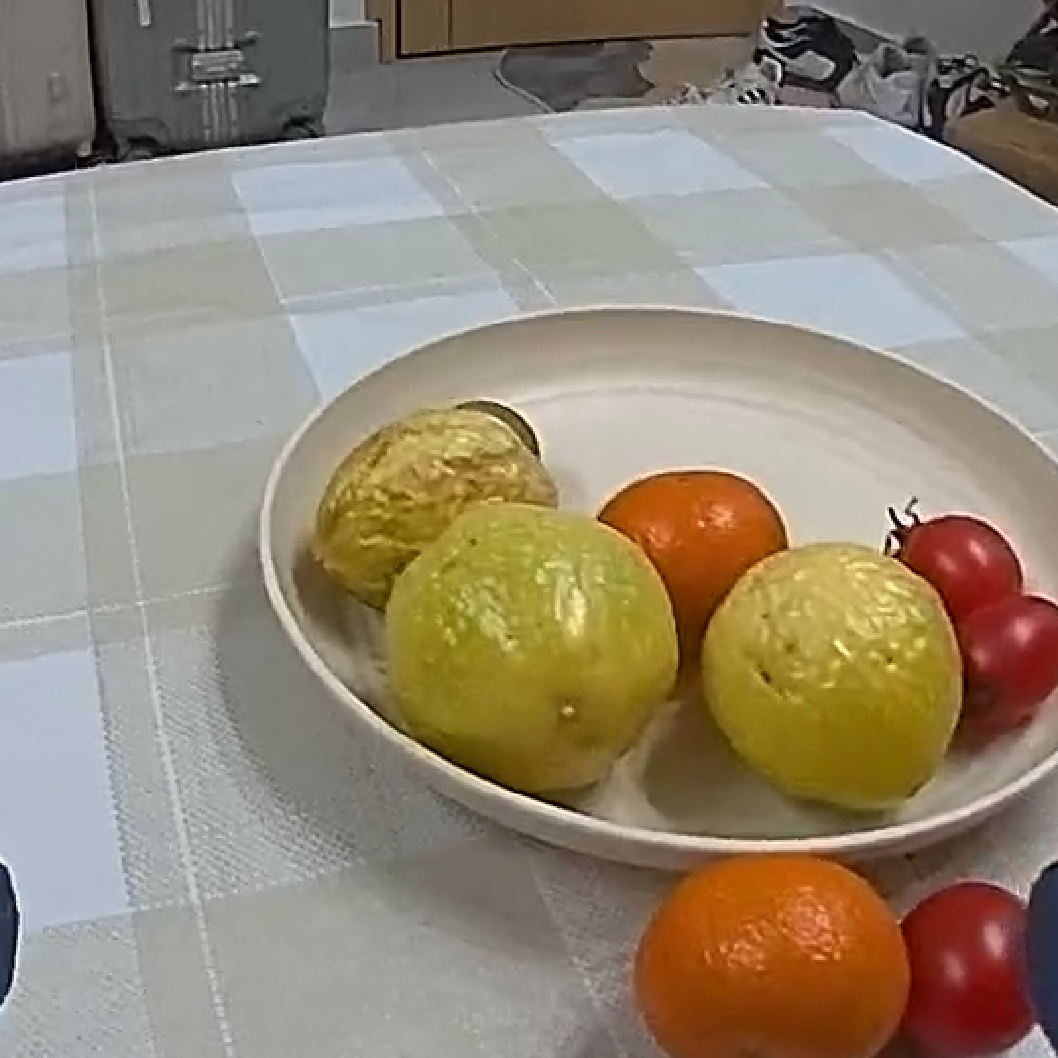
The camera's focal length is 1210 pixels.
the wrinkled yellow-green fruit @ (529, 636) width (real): 6.1 cm
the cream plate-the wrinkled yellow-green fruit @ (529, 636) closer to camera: the wrinkled yellow-green fruit
